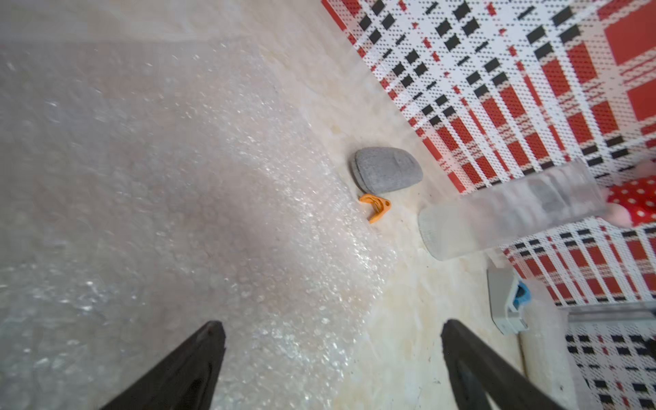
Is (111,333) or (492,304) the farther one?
(492,304)

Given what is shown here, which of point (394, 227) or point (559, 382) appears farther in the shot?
point (559, 382)

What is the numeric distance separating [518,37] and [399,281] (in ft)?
1.489

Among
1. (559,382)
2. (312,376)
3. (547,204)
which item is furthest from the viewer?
(559,382)

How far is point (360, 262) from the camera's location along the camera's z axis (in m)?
0.250

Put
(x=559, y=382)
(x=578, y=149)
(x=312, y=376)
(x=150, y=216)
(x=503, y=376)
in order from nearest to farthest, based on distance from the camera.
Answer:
1. (x=503, y=376)
2. (x=150, y=216)
3. (x=312, y=376)
4. (x=559, y=382)
5. (x=578, y=149)

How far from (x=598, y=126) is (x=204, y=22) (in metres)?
0.677

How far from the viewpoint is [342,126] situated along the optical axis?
1.096 feet

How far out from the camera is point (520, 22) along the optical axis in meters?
0.391

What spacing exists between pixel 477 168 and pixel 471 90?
19.2 cm

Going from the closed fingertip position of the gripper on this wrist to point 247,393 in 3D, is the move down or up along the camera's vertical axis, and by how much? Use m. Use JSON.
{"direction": "down", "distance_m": 0.064}

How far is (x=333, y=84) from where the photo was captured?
35.9 cm

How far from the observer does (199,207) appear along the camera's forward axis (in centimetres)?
16.7

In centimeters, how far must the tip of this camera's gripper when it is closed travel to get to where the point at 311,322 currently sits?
10.8

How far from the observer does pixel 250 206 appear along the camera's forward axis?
0.194 metres

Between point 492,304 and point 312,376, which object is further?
point 492,304

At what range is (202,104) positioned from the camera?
199mm

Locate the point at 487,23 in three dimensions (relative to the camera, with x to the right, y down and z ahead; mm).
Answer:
(278, -298, 407)

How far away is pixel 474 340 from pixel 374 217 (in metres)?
0.216

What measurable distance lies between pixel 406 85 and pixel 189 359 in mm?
578

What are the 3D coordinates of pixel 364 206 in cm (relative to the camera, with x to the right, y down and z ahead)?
(4.4, 0.4, 30.0)

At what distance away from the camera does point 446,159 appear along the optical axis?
0.598m

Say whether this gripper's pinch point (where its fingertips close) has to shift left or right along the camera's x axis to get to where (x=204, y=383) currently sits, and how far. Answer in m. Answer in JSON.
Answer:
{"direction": "left", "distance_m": 0.046}

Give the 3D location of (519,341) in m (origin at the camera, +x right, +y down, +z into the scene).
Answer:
(0.398, 0.274, 0.485)

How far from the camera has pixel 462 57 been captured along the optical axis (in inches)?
17.79

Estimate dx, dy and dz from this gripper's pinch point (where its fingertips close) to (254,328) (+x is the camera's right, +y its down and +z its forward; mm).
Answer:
(-55, 33, 68)

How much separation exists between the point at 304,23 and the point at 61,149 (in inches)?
14.02
